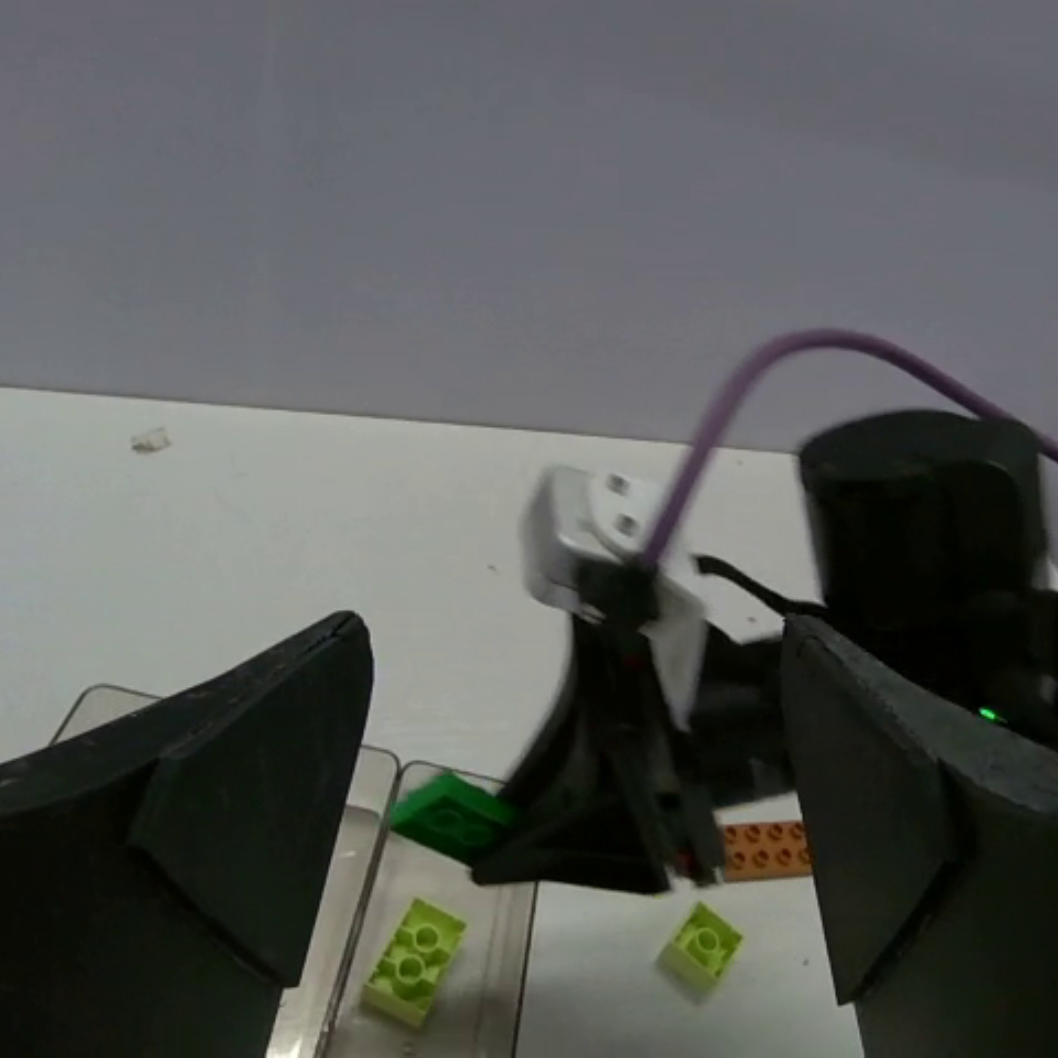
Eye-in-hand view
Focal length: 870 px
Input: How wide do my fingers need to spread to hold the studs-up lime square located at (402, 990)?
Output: Approx. 0.030 meters
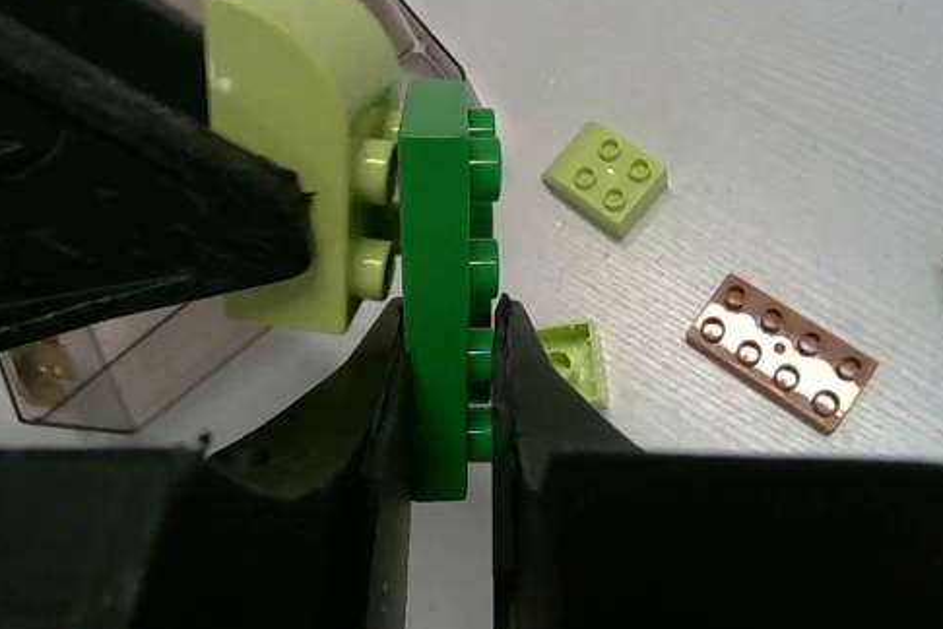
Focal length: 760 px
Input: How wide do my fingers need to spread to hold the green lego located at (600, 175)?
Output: Approx. 0.044 meters
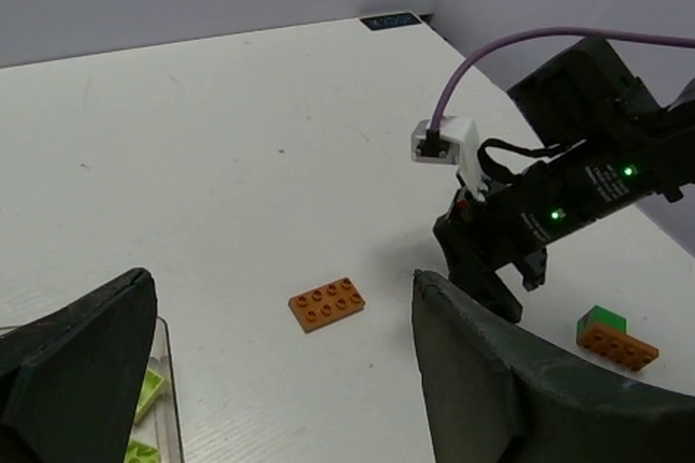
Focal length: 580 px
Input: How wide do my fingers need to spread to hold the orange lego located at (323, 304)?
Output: Approx. 0.032 meters
